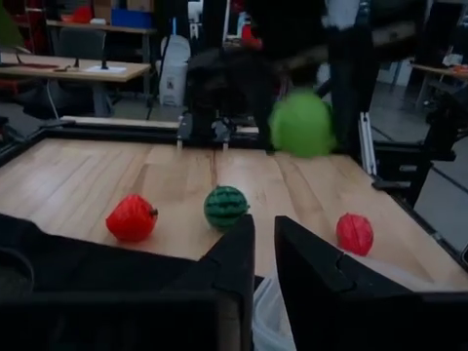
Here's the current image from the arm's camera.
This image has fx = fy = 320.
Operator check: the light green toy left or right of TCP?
right
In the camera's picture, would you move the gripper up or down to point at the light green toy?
up
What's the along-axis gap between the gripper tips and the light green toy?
around 5 inches
